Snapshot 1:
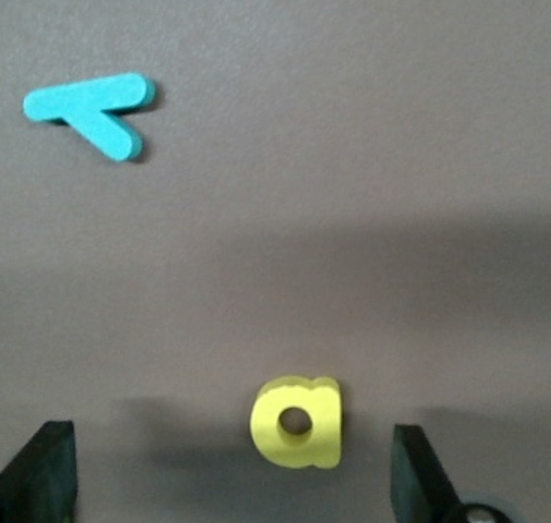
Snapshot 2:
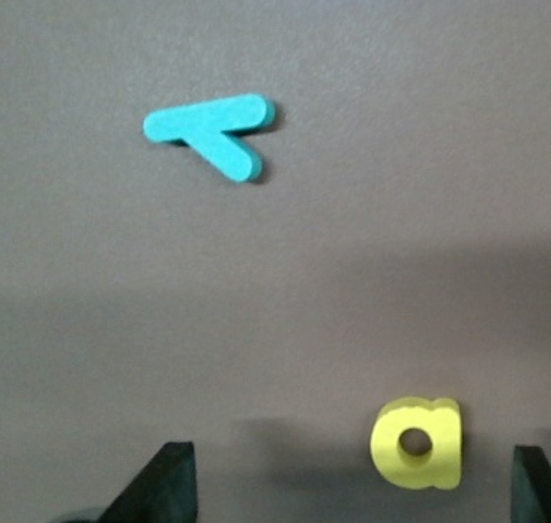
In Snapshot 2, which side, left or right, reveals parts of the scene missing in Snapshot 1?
Left

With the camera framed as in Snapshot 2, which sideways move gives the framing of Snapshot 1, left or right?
Right

